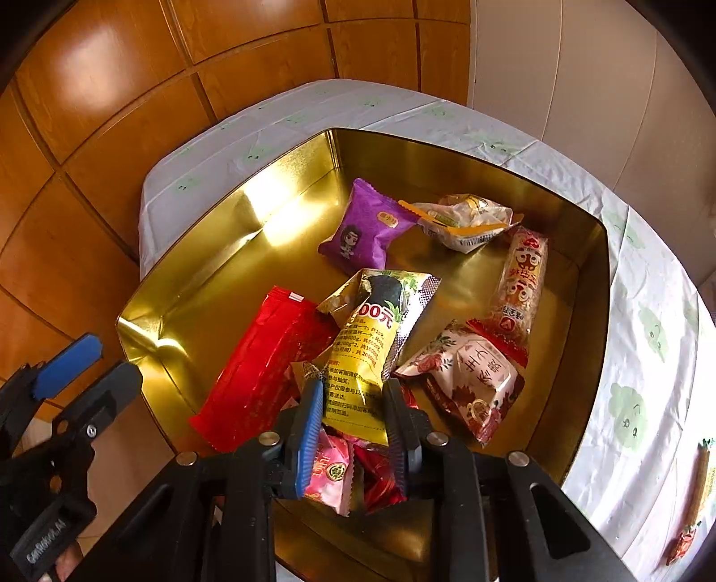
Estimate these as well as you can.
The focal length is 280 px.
closer one (the gold tin located at 224,224, the white floral packet located at 470,381)	the white floral packet
the red wrapper located at 264,363 observed depth	0.16 m
depth to pixel 484,134	0.29 m
the purple packet located at 365,233 z distance from camera	0.18 m
closer: the yellow snack packet located at 372,340 or pixel 377,166	the yellow snack packet located at 372,340
the long red-printed bar located at 522,278 camera range	0.15 m
distant one of pixel 333,257, pixel 165,398	pixel 333,257
